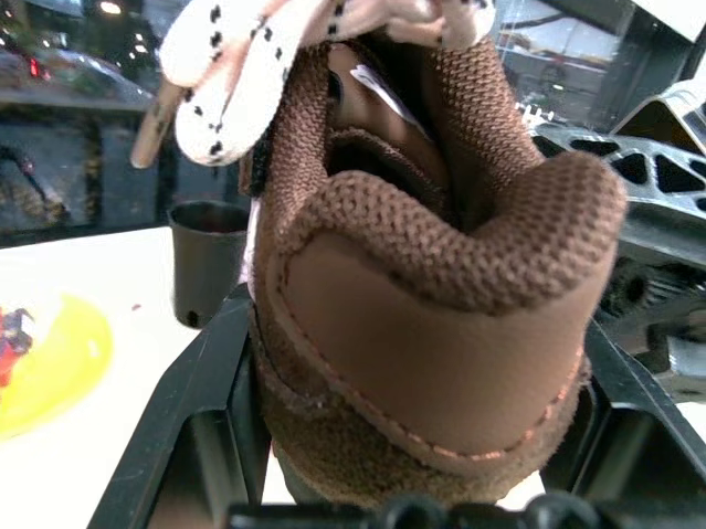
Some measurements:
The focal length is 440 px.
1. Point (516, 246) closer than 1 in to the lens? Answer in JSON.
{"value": false}
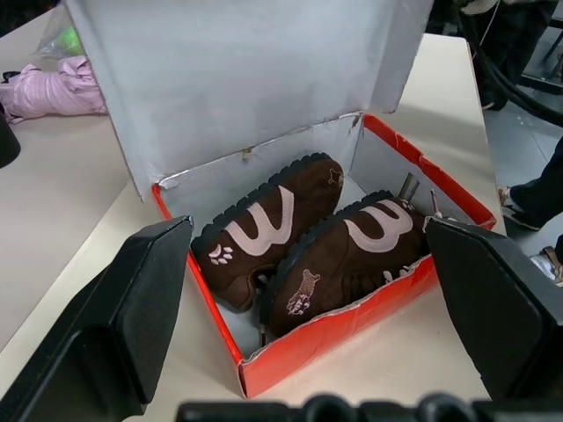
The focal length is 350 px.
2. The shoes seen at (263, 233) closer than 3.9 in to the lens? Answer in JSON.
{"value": false}
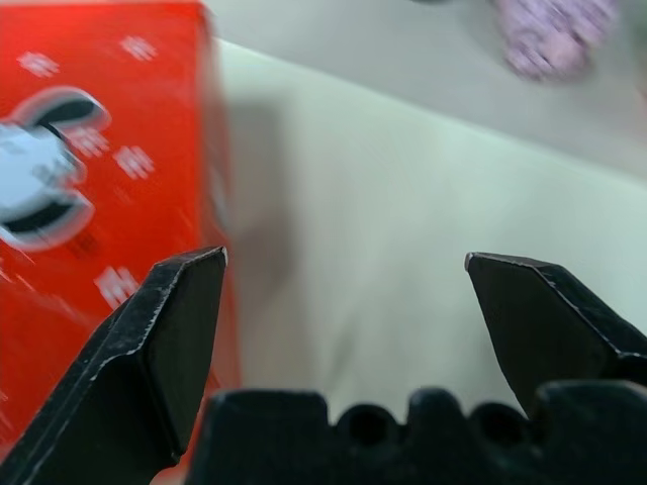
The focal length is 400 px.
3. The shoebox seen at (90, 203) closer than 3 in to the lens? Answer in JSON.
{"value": false}
